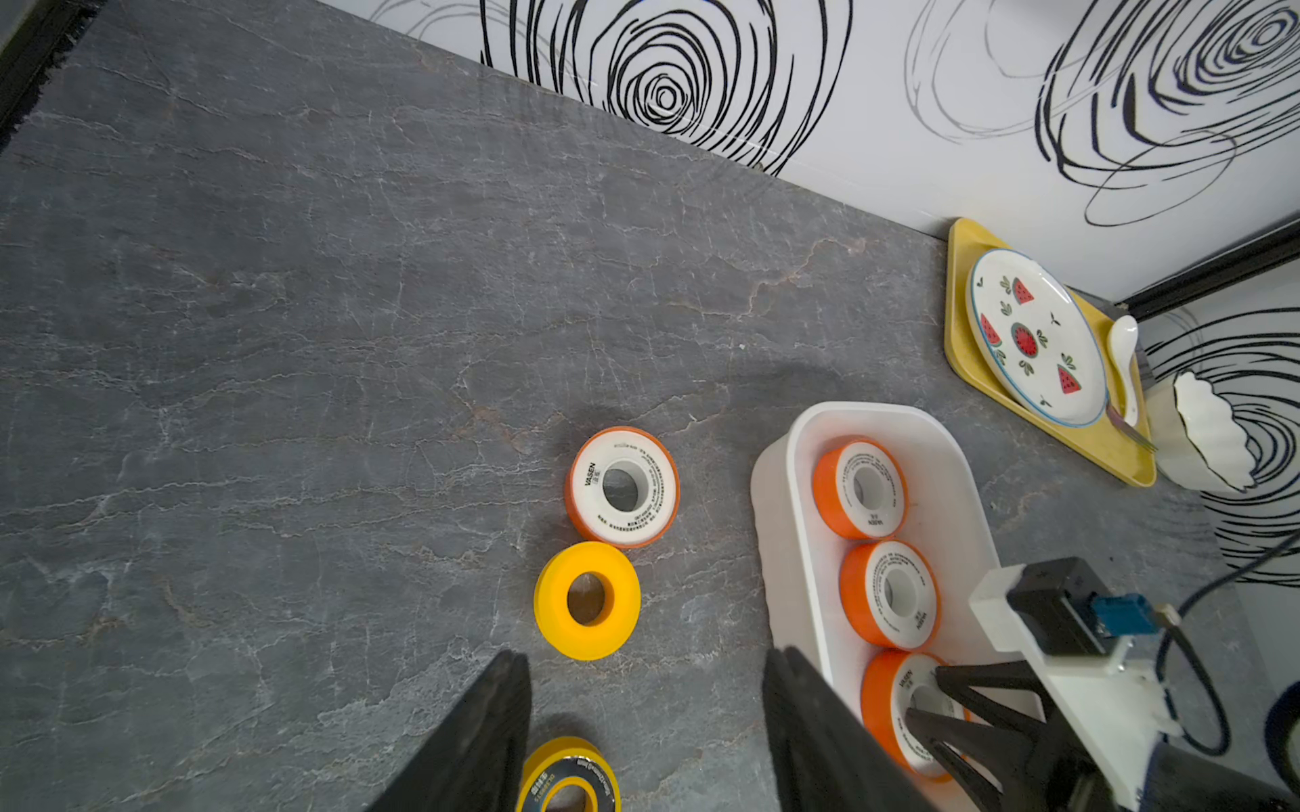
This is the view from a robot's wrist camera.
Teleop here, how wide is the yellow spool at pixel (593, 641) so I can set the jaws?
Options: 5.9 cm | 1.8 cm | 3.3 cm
5.9 cm
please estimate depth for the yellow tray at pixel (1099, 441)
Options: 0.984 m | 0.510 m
0.510 m
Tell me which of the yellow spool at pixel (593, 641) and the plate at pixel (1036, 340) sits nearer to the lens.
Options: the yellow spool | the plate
the yellow spool
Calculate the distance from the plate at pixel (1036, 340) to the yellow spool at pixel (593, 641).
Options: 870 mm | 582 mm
582 mm
